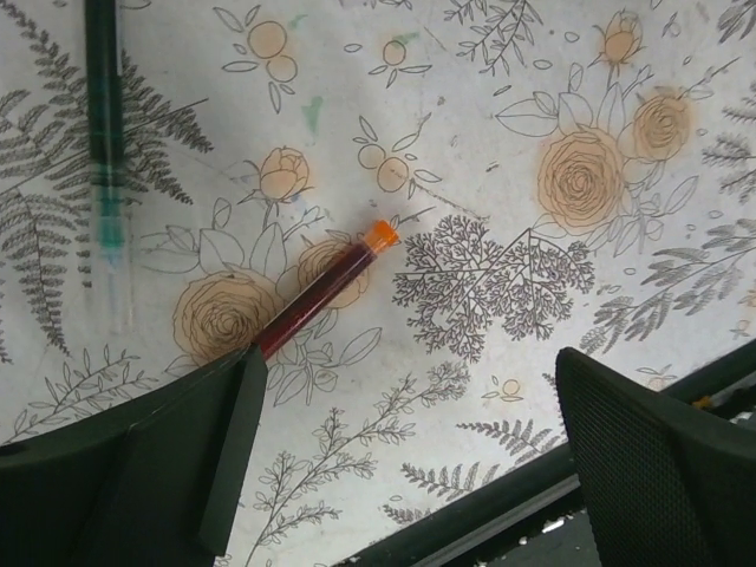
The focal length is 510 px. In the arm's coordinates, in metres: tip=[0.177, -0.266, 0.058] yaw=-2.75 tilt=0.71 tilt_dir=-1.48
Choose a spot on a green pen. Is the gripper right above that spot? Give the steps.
Green pen: pixel (111, 223)
Going straight down, the gripper lands at: (378, 312)
Error right in the image ≈ -0.087 m
Error up in the image ≈ 0.036 m
Image right, in the arm's axes = (cos(yaw), sin(yaw)) = (cos(-2.75), sin(-2.75)) = (-0.924, -0.382)
Image up, in the arm's axes = (-sin(yaw), cos(yaw)) = (0.382, -0.924)
Move = error right × image right + error up × image up = -0.087 × (-0.924, -0.382) + 0.036 × (0.382, -0.924) = (0.094, 0.000) m
New position = tip + move = (0.177, -0.266) + (0.094, 0.000) = (0.271, -0.266) m
Distance to move = √(0.094² + 0.000²) = 0.094 m
Lined up (within 0.02 m)? 0.094 ≥ 0.02, so no
